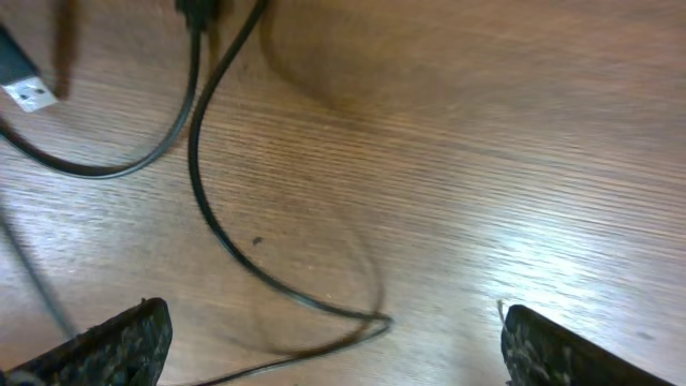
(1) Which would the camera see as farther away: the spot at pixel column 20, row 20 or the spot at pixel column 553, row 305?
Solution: Comparing how far the spot at pixel column 20, row 20 and the spot at pixel column 553, row 305 are from the camera, the farther is the spot at pixel column 553, row 305.
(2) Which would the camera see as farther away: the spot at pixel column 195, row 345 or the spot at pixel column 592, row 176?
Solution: Comparing how far the spot at pixel column 195, row 345 and the spot at pixel column 592, row 176 are from the camera, the farther is the spot at pixel column 195, row 345.
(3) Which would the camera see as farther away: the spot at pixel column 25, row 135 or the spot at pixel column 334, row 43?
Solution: Comparing how far the spot at pixel column 25, row 135 and the spot at pixel column 334, row 43 are from the camera, the farther is the spot at pixel column 25, row 135.
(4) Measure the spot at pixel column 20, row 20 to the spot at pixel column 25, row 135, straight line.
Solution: distance from the spot at pixel column 20, row 20 to the spot at pixel column 25, row 135 is roughly 4.9 cm
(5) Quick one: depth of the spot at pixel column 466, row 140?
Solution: The estimated depth of the spot at pixel column 466, row 140 from the camera is 14.5 cm.
